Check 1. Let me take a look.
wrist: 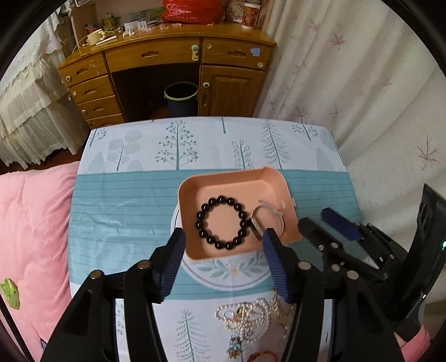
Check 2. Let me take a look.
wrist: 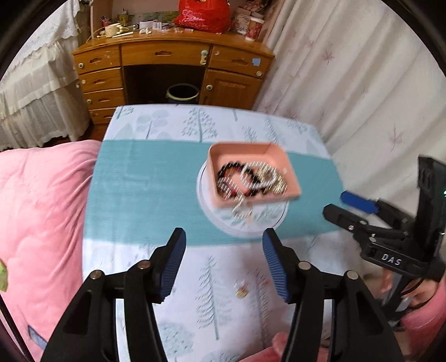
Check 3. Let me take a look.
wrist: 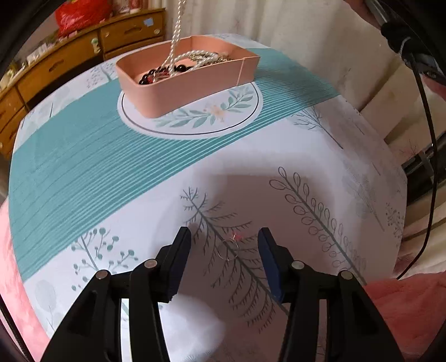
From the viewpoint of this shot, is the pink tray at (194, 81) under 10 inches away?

Yes.

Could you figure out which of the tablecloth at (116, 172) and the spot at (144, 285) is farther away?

The tablecloth at (116, 172).

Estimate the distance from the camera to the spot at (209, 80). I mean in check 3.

6.8 inches.

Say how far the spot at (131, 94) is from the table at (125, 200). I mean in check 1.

40.3 inches.

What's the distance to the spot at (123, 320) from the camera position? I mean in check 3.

3.5 inches.

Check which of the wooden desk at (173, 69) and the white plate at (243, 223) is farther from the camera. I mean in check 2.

The wooden desk.

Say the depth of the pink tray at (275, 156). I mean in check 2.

15.4 inches.

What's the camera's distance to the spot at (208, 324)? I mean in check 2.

8.9 inches.

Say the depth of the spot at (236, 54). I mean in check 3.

8.3 inches.

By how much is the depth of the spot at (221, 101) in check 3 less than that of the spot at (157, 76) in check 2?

34.4 inches.

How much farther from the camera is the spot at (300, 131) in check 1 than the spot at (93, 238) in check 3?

11.2 inches.

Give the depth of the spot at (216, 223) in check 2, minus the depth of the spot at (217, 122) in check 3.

5.1 inches.

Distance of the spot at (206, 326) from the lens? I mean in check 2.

8.7 inches.

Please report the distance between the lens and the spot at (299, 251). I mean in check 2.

12.5 inches.

